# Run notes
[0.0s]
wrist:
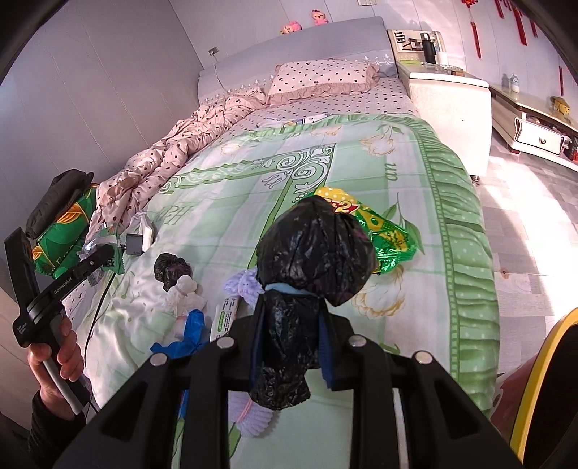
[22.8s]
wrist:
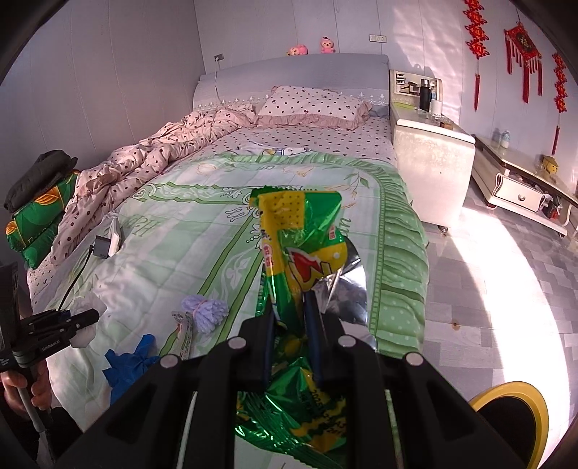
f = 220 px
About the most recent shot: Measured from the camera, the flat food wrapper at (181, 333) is 315 millimeters away.
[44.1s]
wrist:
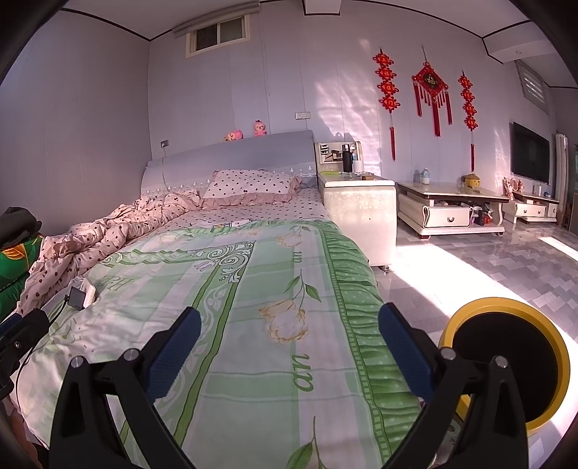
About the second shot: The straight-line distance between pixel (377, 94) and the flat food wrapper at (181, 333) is 1908 millimeters.
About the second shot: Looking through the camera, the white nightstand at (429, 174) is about 935 millimeters away.
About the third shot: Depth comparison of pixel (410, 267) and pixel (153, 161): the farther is pixel (153, 161).
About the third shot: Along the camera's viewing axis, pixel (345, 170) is 1900 millimeters out.
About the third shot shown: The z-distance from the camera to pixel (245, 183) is 1745 millimeters.
